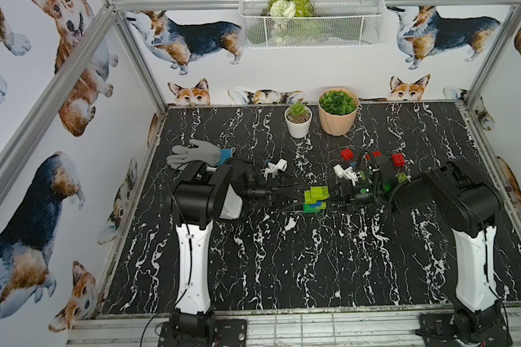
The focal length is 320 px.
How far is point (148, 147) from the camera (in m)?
1.18
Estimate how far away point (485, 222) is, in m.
0.60
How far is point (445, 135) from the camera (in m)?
1.15
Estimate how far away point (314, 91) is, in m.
1.27
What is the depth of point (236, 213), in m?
0.81
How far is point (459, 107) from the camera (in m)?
1.26
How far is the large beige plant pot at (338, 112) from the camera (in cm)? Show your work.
Physical span ≈ 17.3 cm
Edge pixels: (338, 87), (338, 137)
Span in the image = 137 − 87 = 50 px
Distance from the camera = focal length × physical span ÷ span in the image = 320 × 17.3 ÷ 50 = 110.7 cm
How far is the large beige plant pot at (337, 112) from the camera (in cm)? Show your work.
Physical span ≈ 13.1 cm
Edge pixels: (317, 112), (357, 112)
Span in the image = 357 − 317 = 40 px
Distance from the camera = focal length × physical span ÷ span in the image = 320 × 13.1 ÷ 40 = 104.8 cm
